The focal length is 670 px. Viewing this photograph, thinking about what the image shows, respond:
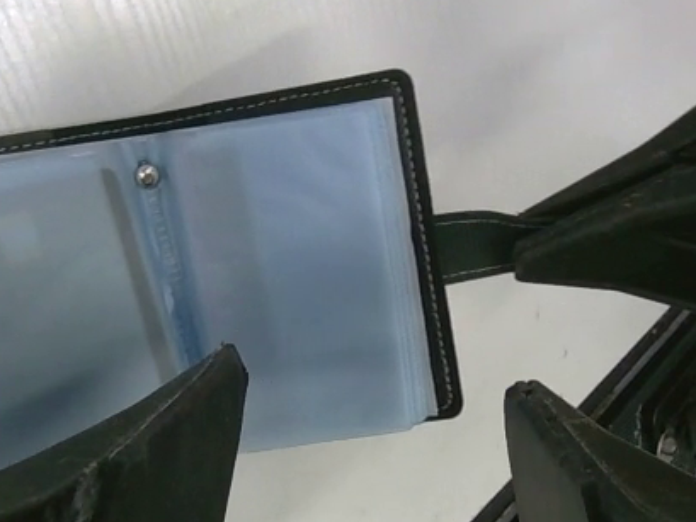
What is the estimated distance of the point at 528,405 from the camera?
4.83 inches

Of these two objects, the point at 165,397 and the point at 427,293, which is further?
the point at 427,293

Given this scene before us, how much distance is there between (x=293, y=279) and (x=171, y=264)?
3.4cm

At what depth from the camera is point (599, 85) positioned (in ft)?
1.128

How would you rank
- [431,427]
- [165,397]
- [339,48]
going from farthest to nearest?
[431,427], [339,48], [165,397]

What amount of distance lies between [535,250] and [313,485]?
4.74 inches

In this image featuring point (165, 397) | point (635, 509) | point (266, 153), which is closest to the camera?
point (635, 509)

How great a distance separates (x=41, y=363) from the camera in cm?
17.0

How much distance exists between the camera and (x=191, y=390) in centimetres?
12.9

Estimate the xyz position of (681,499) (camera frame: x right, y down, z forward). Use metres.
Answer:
(0.039, 0.028, 0.074)

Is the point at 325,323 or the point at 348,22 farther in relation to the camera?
the point at 348,22

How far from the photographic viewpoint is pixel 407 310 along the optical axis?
186 millimetres

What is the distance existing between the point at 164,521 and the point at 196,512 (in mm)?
17

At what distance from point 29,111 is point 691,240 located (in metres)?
0.167

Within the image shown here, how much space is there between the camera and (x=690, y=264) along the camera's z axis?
0.553ft

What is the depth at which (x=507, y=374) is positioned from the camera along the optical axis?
30.7cm

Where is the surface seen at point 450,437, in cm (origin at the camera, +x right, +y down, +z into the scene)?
(4.4, 7.7, 28.2)

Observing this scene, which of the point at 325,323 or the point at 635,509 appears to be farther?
the point at 325,323

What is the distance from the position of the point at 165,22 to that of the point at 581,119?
220 mm

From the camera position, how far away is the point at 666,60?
0.391m

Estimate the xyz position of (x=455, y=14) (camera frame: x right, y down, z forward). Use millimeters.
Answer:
(43, -98, 270)

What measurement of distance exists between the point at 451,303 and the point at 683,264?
0.391 ft

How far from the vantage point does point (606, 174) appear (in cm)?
16.6
